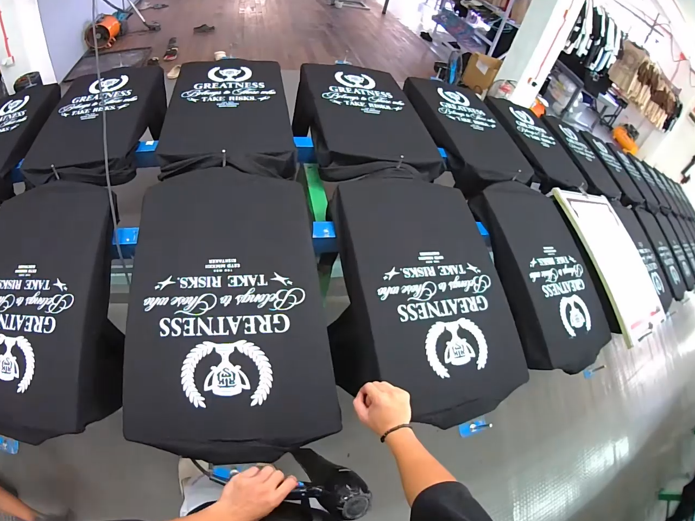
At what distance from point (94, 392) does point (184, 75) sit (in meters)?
1.15

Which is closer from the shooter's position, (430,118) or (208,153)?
(208,153)

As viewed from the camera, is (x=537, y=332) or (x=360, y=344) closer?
(x=360, y=344)

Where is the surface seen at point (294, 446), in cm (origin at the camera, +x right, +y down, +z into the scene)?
(-8.5, 34.0, 53.9)

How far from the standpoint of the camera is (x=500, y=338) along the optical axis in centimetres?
76.1

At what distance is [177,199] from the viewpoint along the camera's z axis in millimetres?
732

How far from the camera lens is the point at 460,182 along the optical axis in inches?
47.04

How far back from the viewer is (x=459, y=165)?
1155 millimetres

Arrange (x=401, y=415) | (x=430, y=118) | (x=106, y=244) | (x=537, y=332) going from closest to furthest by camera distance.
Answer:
1. (x=401, y=415)
2. (x=106, y=244)
3. (x=537, y=332)
4. (x=430, y=118)

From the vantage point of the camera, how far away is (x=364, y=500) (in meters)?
0.46

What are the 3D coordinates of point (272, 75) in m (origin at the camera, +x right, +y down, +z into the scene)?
(-0.266, -0.718, 1.130)

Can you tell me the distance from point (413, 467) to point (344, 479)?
0.15m

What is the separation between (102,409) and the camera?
50.8 cm

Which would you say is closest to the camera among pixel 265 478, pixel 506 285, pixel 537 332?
pixel 265 478

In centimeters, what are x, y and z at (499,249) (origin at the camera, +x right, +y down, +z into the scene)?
(48.3, -3.0, 97.9)

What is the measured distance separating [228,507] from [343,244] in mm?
640

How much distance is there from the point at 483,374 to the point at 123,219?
196.3 cm

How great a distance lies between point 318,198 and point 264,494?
816 millimetres

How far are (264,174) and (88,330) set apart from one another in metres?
0.59

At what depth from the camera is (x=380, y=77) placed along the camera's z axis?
4.347 feet

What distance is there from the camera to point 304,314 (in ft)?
2.20

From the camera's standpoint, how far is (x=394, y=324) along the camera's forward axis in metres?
0.71

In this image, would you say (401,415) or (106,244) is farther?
(106,244)
